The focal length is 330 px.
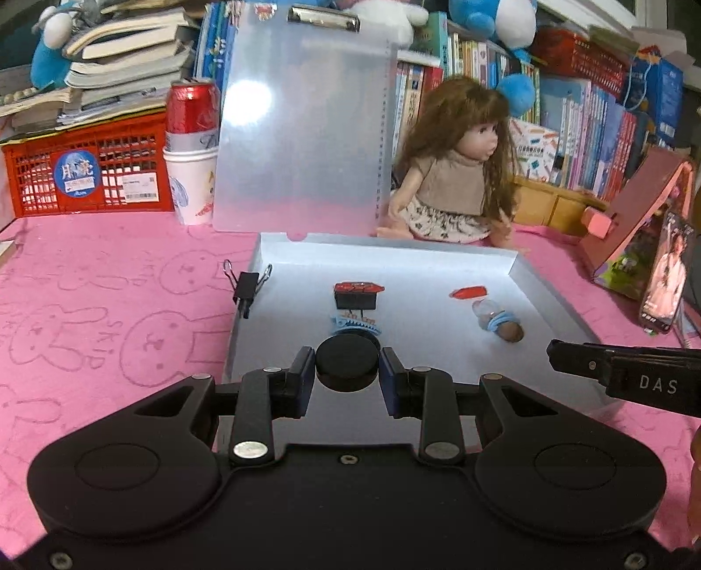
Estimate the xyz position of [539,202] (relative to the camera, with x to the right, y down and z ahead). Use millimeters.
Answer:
(346, -132, 508)

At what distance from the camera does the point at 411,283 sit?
322 millimetres

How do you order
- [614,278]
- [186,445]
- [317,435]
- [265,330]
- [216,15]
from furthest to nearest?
[614,278] → [216,15] → [265,330] → [317,435] → [186,445]

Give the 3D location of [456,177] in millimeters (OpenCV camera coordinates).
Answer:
(143, -130, 405)

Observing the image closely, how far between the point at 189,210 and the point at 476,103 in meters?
0.38

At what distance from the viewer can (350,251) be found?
328mm

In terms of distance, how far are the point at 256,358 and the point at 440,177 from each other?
12.89 inches

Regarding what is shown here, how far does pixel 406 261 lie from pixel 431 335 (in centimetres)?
9.9

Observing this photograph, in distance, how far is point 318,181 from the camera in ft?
1.30

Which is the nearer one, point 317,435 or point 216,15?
point 317,435

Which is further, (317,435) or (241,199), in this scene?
(241,199)

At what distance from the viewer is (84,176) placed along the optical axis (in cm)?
36.5

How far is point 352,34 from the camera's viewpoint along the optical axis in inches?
14.13

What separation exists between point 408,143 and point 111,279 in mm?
391

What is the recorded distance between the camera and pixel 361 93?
1.268 ft

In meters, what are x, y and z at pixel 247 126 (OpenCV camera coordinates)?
(-0.123, -0.182, 0.359)

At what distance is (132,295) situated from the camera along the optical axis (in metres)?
0.26

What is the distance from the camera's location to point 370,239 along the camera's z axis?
1.093 ft

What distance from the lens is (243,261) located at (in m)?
0.33

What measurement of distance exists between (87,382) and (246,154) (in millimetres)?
303

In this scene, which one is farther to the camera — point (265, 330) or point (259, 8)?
point (259, 8)

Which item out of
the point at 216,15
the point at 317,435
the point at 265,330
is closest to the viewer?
the point at 317,435

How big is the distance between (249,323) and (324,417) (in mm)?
94
